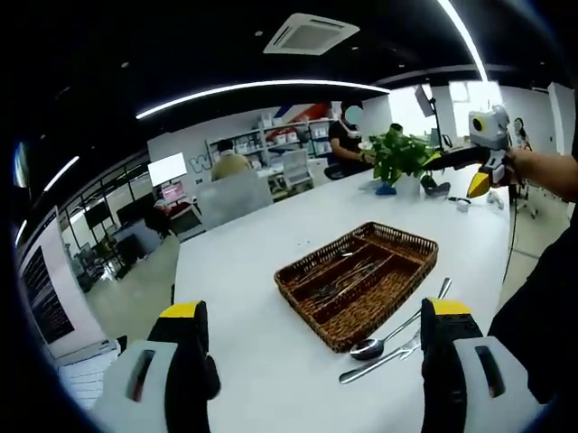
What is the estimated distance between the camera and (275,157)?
17.462 ft

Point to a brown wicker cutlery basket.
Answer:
(357, 280)

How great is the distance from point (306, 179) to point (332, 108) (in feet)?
13.348

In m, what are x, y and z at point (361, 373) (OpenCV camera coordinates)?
(0.086, 0.242, 0.224)

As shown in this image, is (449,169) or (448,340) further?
(449,169)

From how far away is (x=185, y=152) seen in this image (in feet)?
13.971

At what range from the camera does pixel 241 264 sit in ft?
2.008

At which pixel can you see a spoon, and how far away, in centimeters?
[373,346], 24.7 centimeters

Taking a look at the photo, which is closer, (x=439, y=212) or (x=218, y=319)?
(x=218, y=319)

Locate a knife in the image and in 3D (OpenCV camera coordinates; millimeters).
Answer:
[409,343], at (176, 210, 247)

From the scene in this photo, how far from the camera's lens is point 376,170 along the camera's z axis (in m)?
0.842

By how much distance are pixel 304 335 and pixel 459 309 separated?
1.034ft

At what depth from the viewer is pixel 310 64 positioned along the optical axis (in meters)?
3.149

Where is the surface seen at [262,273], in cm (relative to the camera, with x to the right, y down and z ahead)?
(-13.5, 15.4, 54.3)

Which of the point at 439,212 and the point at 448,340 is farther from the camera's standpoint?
the point at 439,212

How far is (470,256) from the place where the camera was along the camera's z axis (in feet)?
1.218

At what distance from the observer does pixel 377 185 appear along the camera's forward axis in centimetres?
110.3

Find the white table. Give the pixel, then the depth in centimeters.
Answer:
(244,298), 45.4 centimeters

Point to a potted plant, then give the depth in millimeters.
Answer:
[397, 153], 726 millimeters

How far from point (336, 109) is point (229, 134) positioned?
140.57 inches

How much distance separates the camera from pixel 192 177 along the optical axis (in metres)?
4.537

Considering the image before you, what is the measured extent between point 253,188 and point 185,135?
4.757 m
